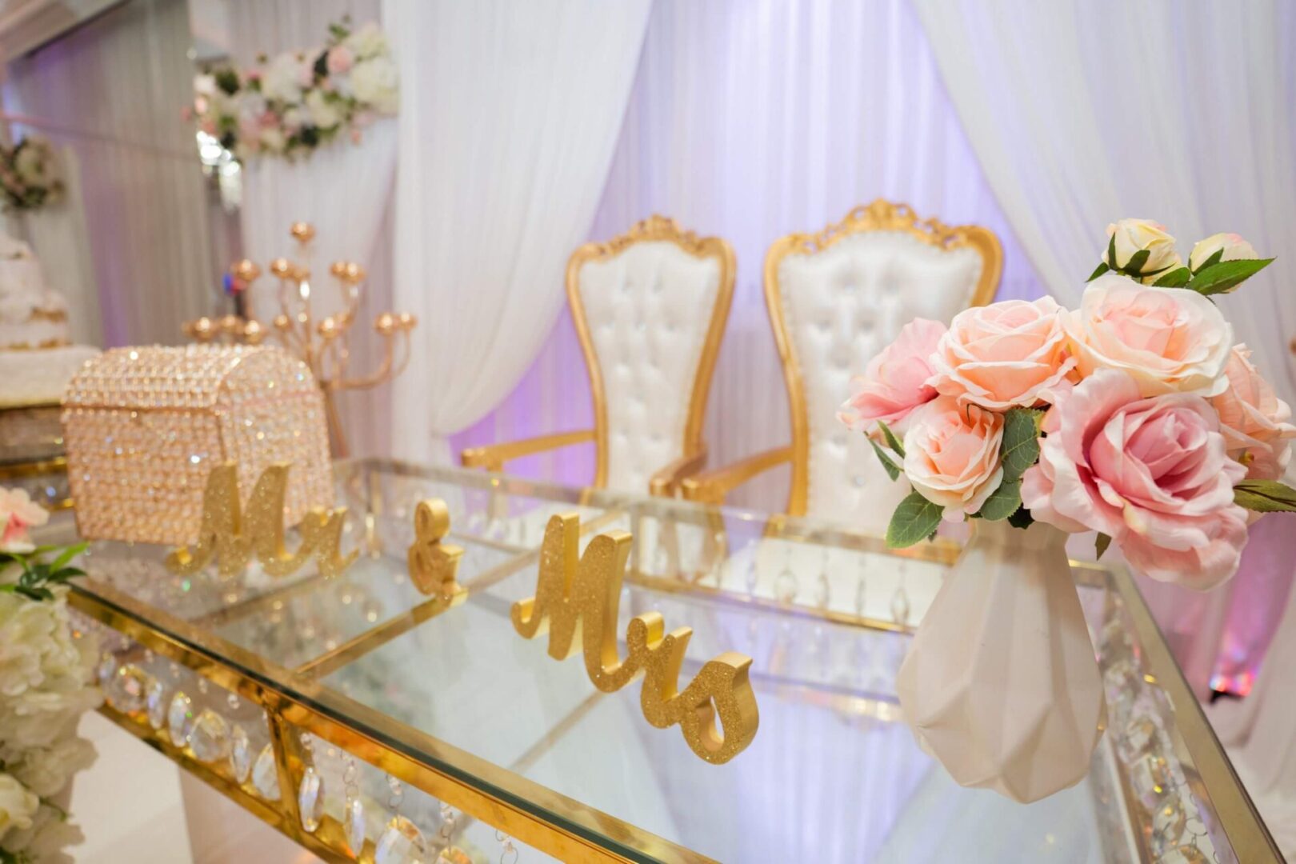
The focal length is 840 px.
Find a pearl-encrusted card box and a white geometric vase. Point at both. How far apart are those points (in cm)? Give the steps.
Pearl-encrusted card box: pixel (190, 435), depth ≈ 93.8 cm
White geometric vase: pixel (1007, 667), depth ≈ 52.2 cm
Gap in the image plane ≈ 75.3 cm
Depth gap = 93.8 - 52.2 = 41.6 cm
Distance = √(gap in the image plane² + depth gap²) = √(75.3² + 41.6²) = 86.0 cm
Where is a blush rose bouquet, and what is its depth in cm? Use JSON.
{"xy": [1091, 414], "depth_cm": 47.1}
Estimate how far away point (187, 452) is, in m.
0.946
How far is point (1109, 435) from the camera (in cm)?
46.0
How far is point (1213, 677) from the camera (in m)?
1.370
